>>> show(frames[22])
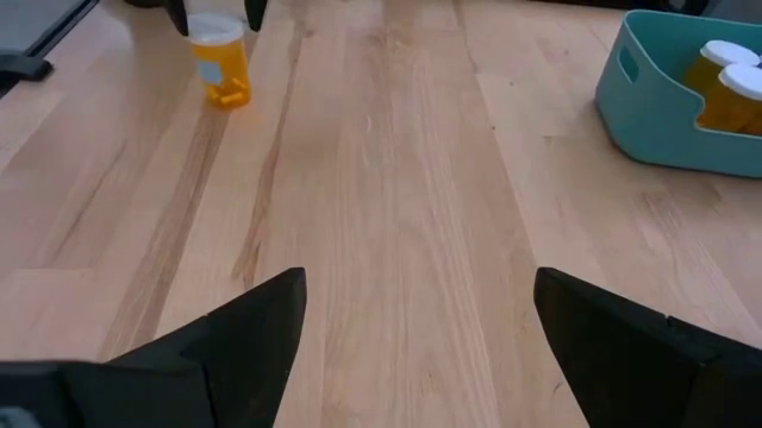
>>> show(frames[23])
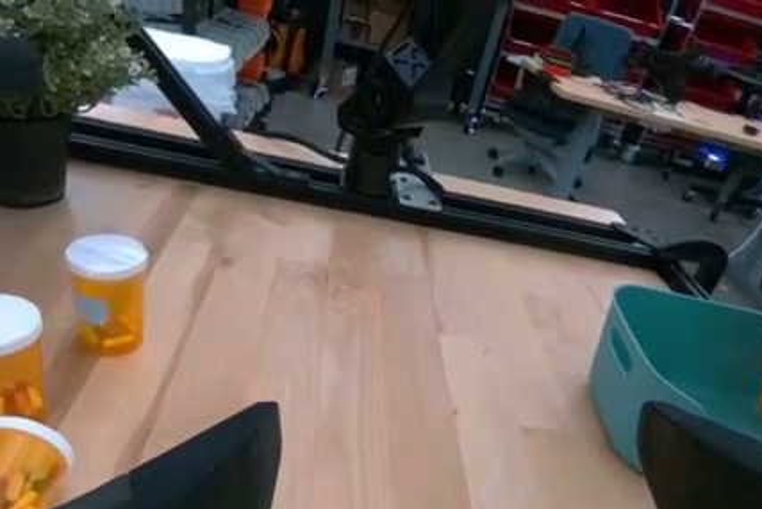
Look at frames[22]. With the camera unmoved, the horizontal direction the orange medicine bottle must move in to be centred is left.
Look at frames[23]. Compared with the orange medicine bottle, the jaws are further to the right in the image.
